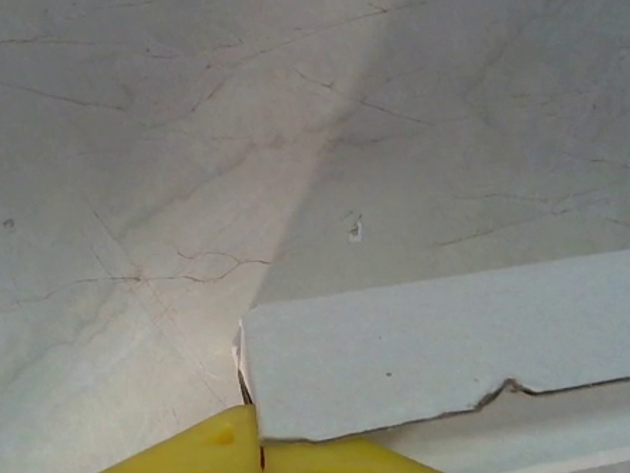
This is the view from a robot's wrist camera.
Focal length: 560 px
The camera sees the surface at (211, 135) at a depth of 21.9 cm.
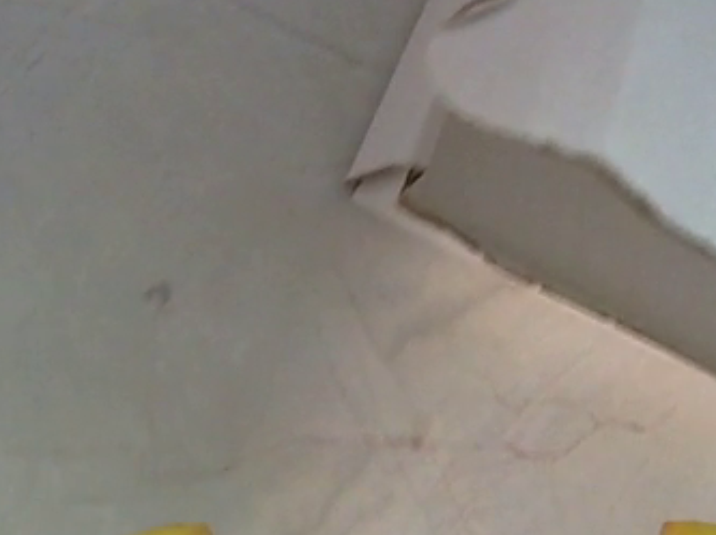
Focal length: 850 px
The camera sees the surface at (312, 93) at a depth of 15.4 cm.
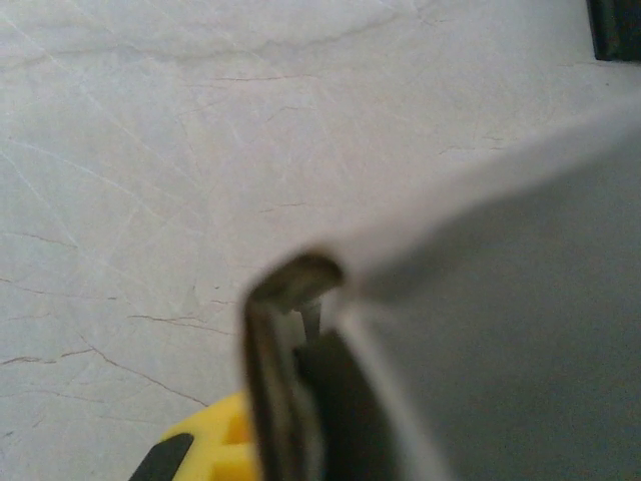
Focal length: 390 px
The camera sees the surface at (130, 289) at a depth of 13.6 cm.
